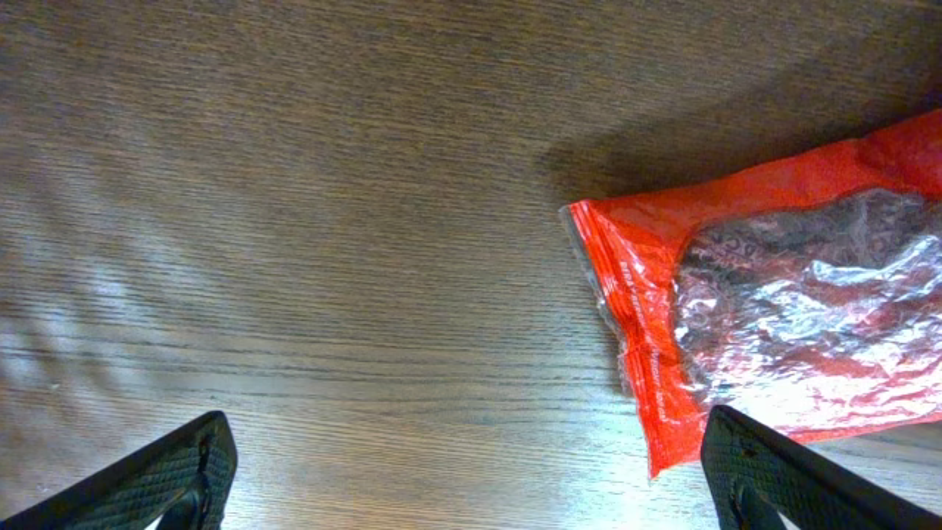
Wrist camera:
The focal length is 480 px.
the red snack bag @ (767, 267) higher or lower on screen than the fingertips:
higher
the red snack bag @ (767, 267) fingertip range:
4in
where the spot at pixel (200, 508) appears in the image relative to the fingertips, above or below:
below
